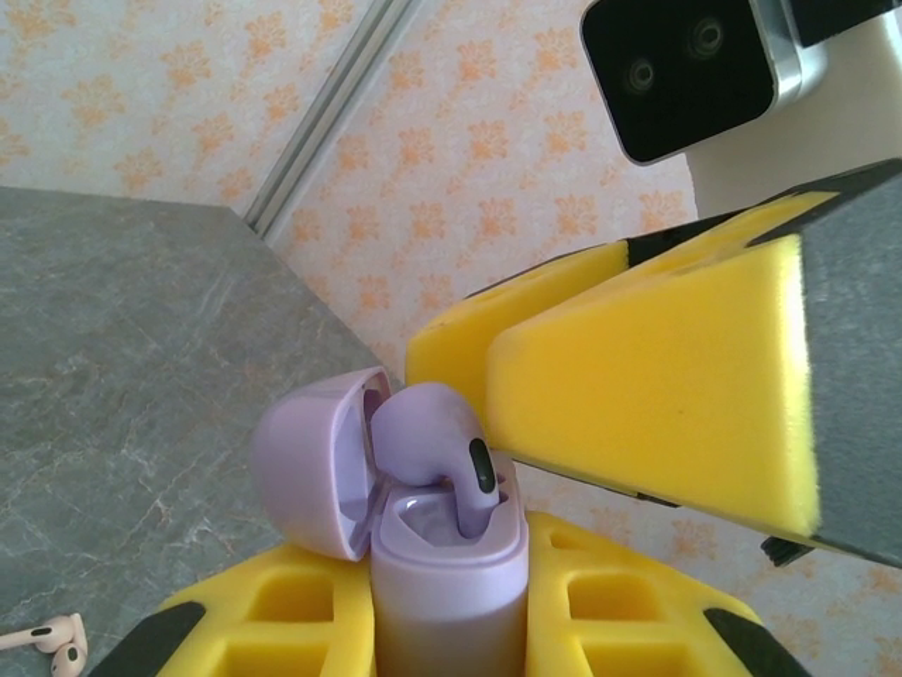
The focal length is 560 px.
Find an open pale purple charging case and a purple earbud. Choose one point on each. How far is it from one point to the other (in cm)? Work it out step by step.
Open pale purple charging case: at (448, 571), depth ≈ 6.2 cm
Purple earbud: at (430, 439), depth ≈ 7.8 cm
Offset in the image plane ≈ 1.2 cm
Depth offset = 7.8 - 6.2 = 1.6 cm
Distance = sqrt(offset in the image plane^2 + depth offset^2) = sqrt(1.2^2 + 1.6^2) = 2.0 cm
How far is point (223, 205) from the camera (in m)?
0.74
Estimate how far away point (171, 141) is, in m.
0.61
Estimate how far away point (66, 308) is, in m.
0.44
